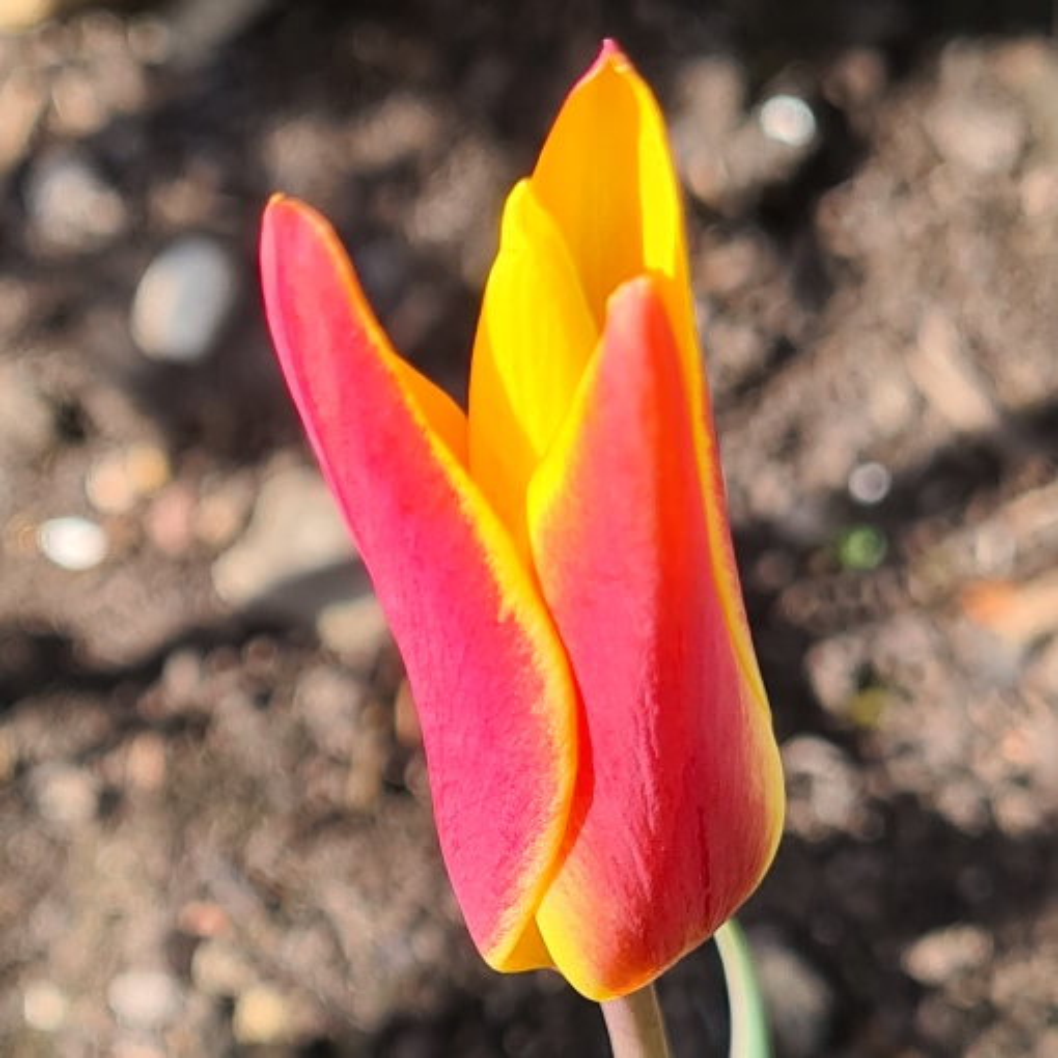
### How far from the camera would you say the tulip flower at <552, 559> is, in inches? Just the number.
4.0

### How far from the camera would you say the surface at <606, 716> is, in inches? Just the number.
4.2

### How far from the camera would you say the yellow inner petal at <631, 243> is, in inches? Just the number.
4.3

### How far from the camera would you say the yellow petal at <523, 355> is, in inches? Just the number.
4.1

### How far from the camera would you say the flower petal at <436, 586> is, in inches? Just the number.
4.0

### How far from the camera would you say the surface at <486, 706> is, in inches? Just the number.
4.2

